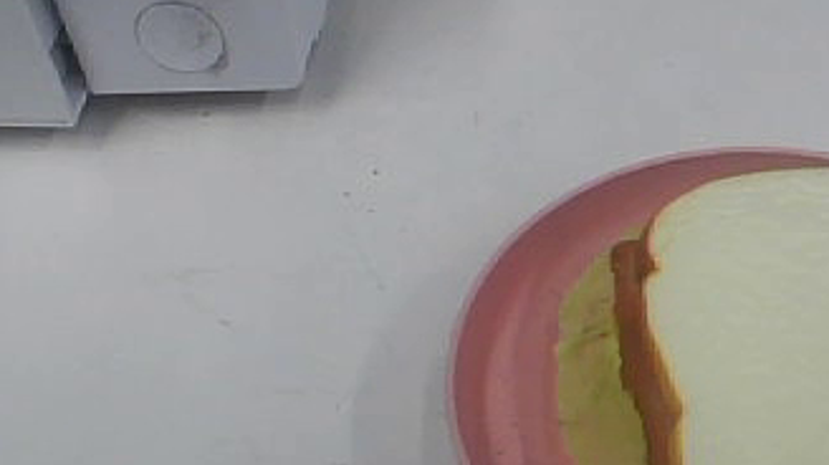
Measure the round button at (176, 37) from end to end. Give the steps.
Actual span ≈ 3.5 cm
Endpoints: (137, 37), (223, 37)
Apparent span = 223 - 137 = 86 px
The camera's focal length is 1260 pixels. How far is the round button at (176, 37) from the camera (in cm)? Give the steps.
Distance = focal length × actual span / apparent span = 1260 × 3.5 / 86 = 51.3 cm
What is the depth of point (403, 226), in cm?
49.6
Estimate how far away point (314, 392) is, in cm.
44.6
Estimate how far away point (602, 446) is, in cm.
40.0
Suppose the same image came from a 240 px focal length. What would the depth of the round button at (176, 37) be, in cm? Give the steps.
Distance = focal length × actual span / apparent span = 240 × 3.5 / 86 = 9.8 cm
